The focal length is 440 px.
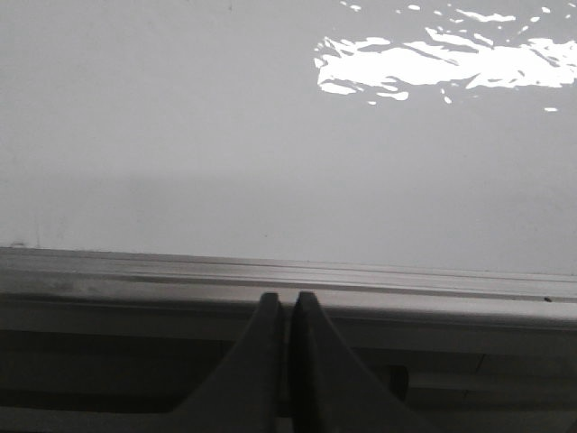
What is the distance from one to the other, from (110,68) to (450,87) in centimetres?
15.2

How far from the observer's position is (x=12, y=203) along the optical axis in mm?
192

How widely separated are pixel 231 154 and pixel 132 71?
5.9 cm

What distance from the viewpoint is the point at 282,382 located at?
10.4cm

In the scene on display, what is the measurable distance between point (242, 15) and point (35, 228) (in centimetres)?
12.9

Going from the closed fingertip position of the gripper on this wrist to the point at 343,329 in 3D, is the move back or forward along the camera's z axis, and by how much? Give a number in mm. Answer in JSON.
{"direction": "forward", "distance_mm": 65}

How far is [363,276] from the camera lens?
0.18 m

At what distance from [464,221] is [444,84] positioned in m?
0.06

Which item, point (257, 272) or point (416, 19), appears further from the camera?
point (416, 19)

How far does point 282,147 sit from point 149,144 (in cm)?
5.8

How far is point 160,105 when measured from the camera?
19.8cm

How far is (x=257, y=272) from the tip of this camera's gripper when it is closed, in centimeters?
6.7

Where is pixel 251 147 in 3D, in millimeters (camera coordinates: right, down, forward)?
(-16, -22, 195)

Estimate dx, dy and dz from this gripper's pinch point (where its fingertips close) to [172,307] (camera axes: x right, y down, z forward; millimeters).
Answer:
(-45, 9, 56)

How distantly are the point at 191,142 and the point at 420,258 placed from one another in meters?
0.11

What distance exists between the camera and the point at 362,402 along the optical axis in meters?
0.07

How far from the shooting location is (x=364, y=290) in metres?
0.18

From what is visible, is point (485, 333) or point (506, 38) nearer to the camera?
point (485, 333)

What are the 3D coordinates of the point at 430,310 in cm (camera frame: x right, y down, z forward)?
(5.6, 4.5, 17.8)

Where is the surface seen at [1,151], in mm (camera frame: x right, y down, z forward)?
(-125, -21, 195)

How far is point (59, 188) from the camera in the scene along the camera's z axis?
7.59 inches

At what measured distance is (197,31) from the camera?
203 mm

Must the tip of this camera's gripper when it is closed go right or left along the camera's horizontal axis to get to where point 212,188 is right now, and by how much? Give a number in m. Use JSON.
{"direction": "left", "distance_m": 0.033}

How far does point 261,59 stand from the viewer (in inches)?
7.90
